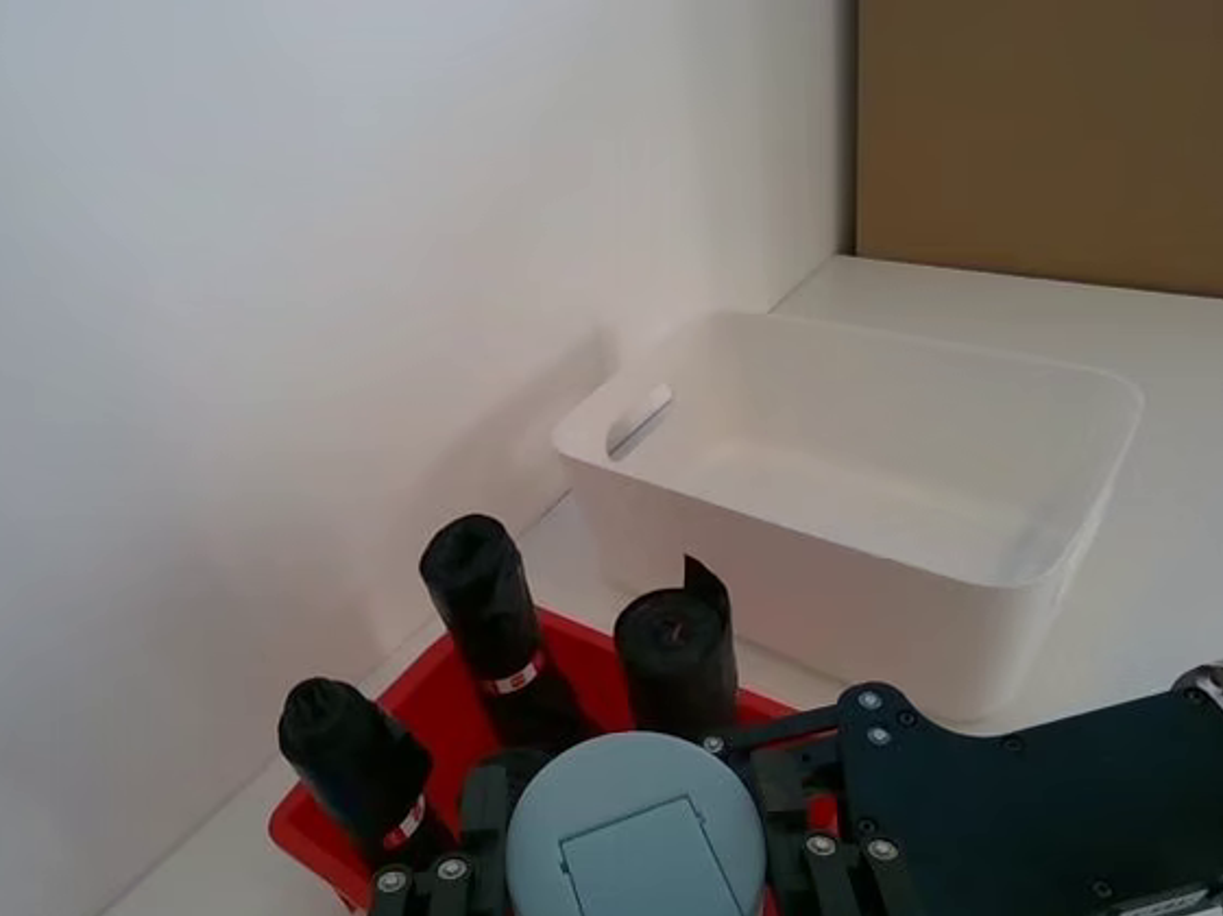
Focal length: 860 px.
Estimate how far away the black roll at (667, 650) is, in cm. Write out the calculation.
True size ≈ 4.3 cm
Edges: (619, 656), (731, 644)
Size in pixels = √((731 - 619)² + (656 - 644)²) = 113 px
Depth = focal length × true size / size in pixels = 860 × 4.3 / 113 = 32.7 cm
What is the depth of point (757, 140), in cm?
76.1
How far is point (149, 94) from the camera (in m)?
0.372
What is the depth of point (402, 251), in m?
0.499
